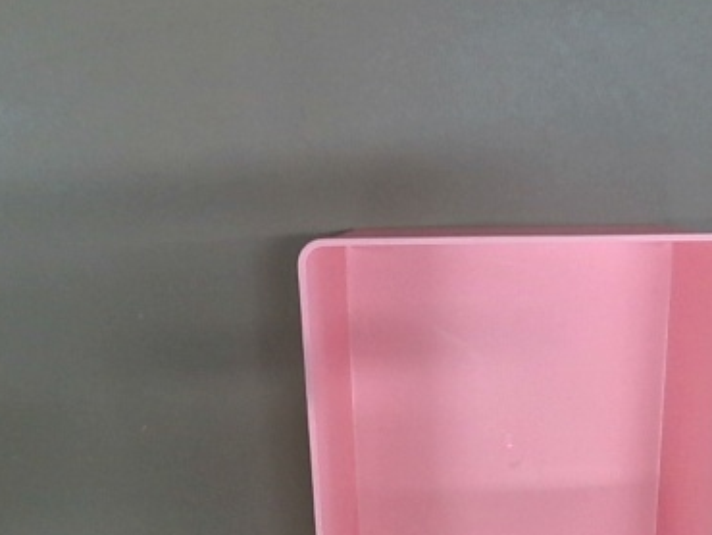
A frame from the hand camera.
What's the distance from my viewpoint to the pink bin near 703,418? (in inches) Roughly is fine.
17in
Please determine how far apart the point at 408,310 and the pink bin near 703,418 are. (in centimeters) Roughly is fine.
20cm
